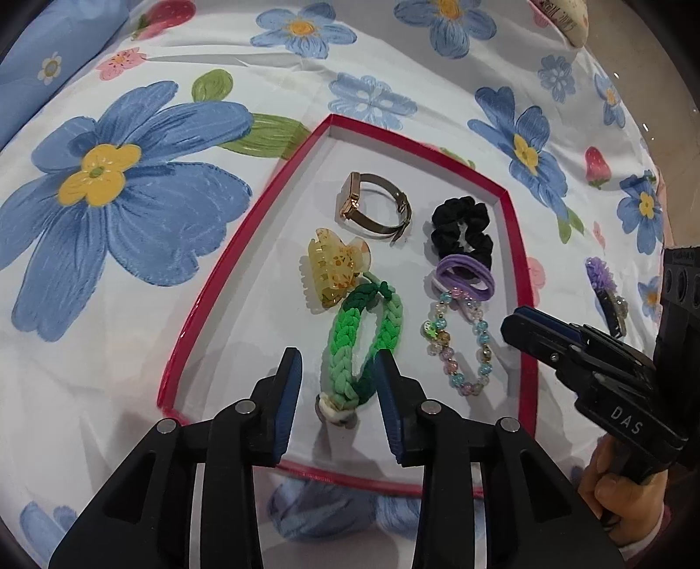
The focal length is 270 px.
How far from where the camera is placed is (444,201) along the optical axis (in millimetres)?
224

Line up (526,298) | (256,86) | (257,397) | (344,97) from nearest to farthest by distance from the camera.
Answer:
(257,397) → (526,298) → (256,86) → (344,97)

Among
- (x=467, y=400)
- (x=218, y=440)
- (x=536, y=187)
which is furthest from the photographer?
(x=536, y=187)

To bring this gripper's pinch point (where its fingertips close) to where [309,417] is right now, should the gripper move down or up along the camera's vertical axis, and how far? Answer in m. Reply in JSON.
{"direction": "down", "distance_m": 0.034}

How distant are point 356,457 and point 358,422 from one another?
20mm

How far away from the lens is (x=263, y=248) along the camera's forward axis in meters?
0.168

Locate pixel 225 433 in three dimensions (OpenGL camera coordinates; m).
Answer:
(-0.031, -0.041, -0.064)

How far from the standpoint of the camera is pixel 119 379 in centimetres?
10.1

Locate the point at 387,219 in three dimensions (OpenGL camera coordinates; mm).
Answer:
(41, 55, -210)

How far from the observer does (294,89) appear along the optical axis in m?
0.248

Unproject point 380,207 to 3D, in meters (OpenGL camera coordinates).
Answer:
(0.036, 0.066, -0.214)

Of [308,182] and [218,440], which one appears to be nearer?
[218,440]

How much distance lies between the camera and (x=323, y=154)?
0.228 meters

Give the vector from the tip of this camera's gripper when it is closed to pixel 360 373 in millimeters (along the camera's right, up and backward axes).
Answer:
(13, -14, -17)

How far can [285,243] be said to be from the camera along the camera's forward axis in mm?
176

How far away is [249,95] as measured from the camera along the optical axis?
22.2 centimetres

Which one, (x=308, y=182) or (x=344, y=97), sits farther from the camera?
(x=344, y=97)

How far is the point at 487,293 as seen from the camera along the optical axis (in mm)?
177

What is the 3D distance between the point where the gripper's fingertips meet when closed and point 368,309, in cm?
4.8

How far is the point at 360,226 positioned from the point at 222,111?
177mm

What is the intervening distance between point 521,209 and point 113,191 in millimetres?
428

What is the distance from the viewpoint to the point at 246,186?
0.591 feet

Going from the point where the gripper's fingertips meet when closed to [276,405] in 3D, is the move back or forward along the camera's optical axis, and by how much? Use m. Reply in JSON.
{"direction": "back", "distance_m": 0.051}

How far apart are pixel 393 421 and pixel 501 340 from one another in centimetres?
14.9

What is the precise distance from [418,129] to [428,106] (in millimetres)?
60

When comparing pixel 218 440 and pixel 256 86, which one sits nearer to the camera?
pixel 218 440

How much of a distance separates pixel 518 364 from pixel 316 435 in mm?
154
